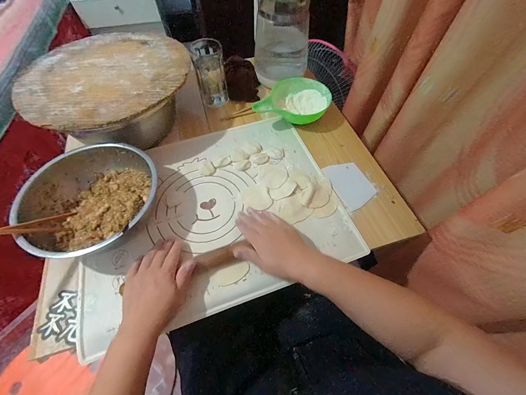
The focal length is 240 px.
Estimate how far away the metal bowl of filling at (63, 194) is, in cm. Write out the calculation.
Opposite edges: (8, 223), (156, 171)
Physical size ≈ 29.7 cm
Size in pixels = √((156 - 8)² + (223 - 171)²) = 157 px
Depth = focal length × physical size / size in pixels = 240 × 29.7 / 157 = 45.4 cm
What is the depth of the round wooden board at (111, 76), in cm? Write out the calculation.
Opposite edges: (14, 109), (187, 50)
Physical size ≈ 40.2 cm
Size in pixels = √((187 - 14)² + (109 - 50)²) = 183 px
Depth = focal length × physical size / size in pixels = 240 × 40.2 / 183 = 52.7 cm
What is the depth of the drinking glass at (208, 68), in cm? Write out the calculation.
Opposite edges: (202, 38), (220, 105)
Physical size ≈ 17.7 cm
Size in pixels = √((220 - 202)² + (105 - 38)²) = 69 px
Depth = focal length × physical size / size in pixels = 240 × 17.7 / 69 = 61.6 cm
